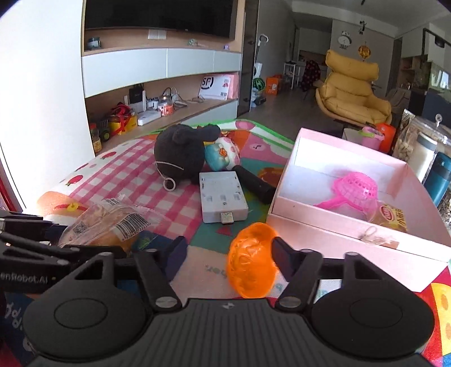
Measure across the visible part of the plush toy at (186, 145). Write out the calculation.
True span ≈ 6.6 cm
Edges: (186, 179), (187, 125)
Span in pixels = √((187 − 186)² + (179 − 125)²) = 54 px
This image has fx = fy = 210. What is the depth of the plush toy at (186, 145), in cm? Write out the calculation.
Depth = focal length × true span ÷ span in pixels = 210 × 6.6 ÷ 54 = 25.7 cm
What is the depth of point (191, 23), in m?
1.162
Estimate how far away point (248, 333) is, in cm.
4.3
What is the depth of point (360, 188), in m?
0.248
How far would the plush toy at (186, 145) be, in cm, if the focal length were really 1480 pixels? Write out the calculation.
Depth = focal length × true span ÷ span in pixels = 1480 × 6.6 ÷ 54 = 180.9 cm
